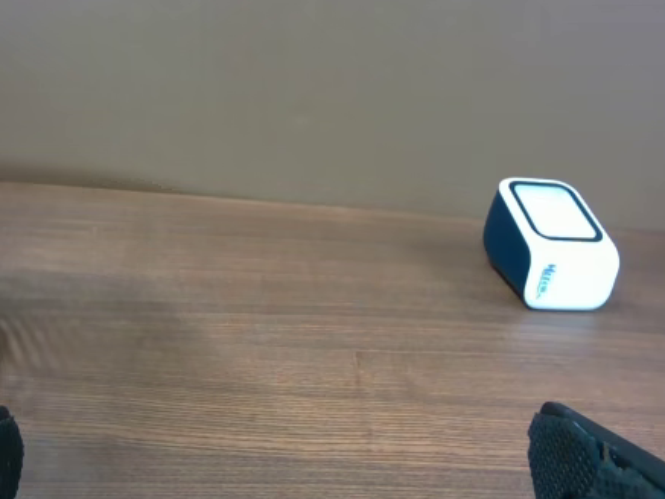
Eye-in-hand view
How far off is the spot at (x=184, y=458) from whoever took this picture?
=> 27.9 cm
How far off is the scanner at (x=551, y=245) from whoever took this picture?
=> 46.9 cm
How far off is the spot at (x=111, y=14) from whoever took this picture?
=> 51.1 cm
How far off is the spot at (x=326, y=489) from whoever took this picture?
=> 27.9 cm
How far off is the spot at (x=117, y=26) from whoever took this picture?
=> 51.7 cm
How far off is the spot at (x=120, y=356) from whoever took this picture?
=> 34.2 cm
